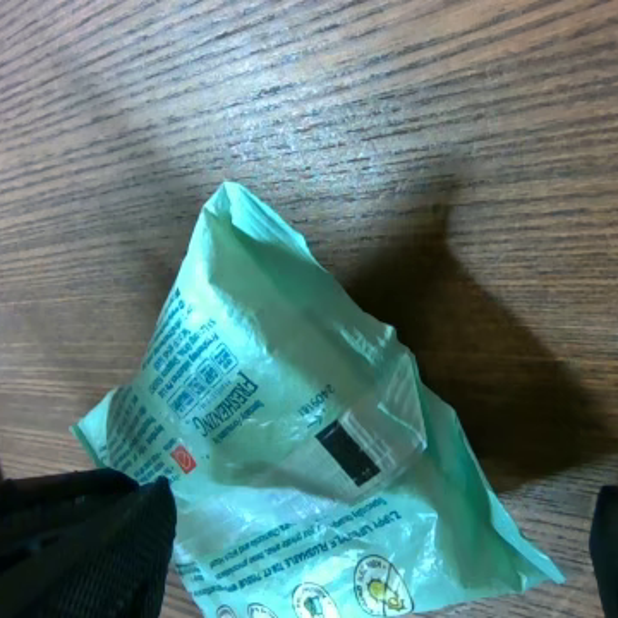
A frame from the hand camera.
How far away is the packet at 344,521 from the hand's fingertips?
0.7 centimetres
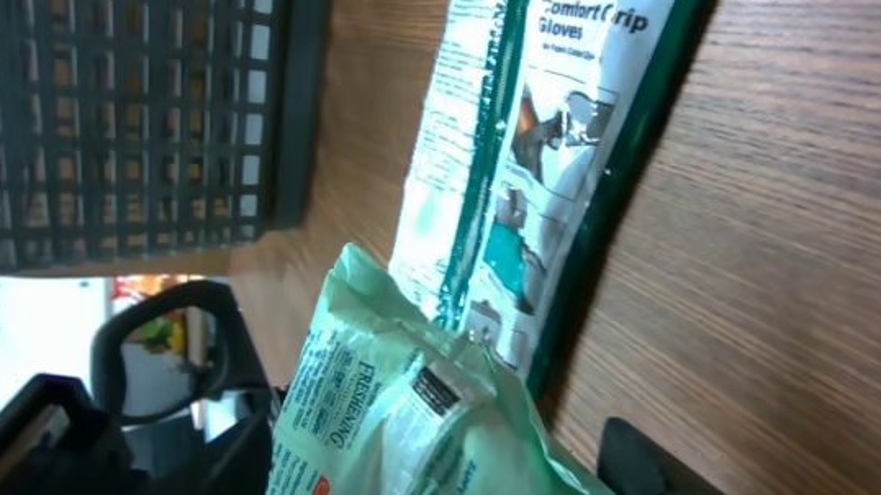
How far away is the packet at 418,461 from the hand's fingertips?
1.2 centimetres
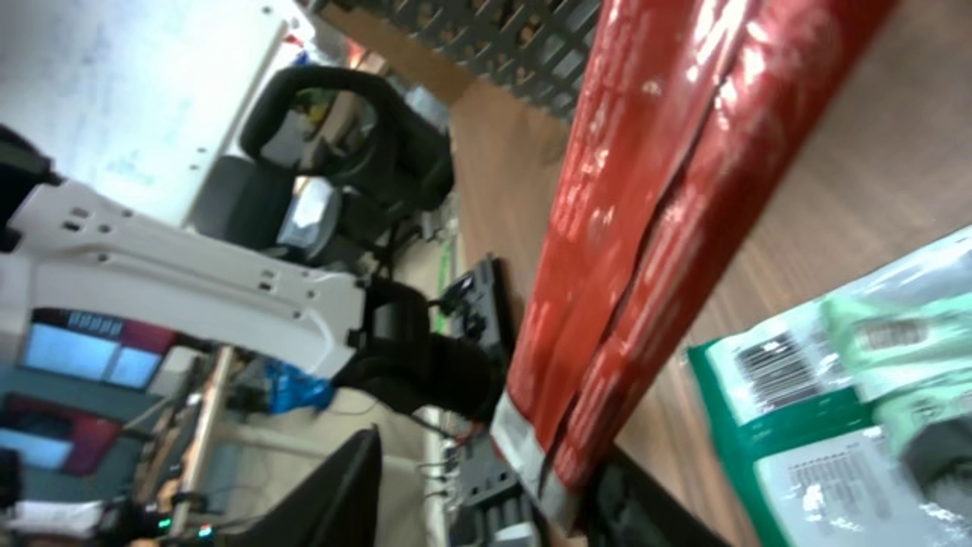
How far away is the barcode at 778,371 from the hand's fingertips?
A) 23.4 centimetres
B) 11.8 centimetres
A)
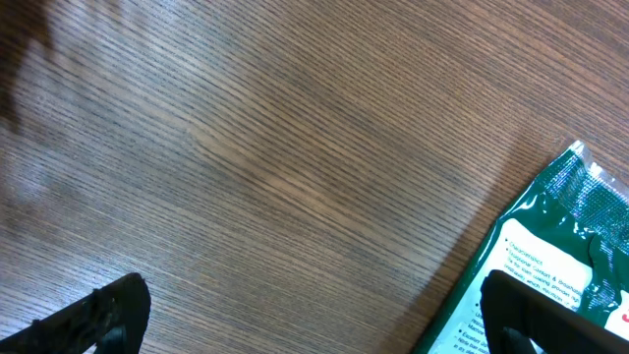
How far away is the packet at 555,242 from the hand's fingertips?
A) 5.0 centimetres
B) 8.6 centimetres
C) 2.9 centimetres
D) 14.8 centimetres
D)
